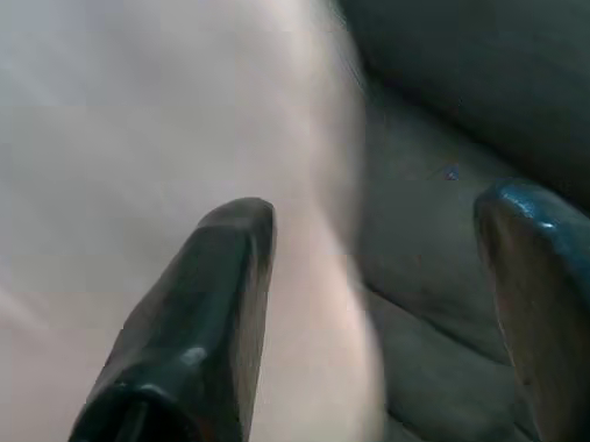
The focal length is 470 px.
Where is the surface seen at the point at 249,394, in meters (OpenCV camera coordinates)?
(-0.007, 0.026, 0.069)

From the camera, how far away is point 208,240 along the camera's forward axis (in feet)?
0.242

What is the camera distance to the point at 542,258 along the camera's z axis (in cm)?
6.9

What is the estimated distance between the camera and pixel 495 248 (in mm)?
87

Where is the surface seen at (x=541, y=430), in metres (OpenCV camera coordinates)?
(0.038, 0.033, 0.071)

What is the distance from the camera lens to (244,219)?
8.0cm

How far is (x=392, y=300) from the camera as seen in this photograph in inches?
21.06

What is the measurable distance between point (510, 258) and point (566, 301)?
1.8cm

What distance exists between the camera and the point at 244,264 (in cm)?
6.9

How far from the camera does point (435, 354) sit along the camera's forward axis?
0.530 metres

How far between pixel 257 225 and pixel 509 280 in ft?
0.147

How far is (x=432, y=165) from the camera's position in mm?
496

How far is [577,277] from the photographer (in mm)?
61

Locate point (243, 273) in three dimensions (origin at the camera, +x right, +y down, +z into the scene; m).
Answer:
(-0.007, 0.007, 0.067)

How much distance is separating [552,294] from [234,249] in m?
0.047

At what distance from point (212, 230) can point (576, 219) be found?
2.26 inches

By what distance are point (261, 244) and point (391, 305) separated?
48.2 cm

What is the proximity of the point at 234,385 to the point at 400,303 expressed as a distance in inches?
19.37
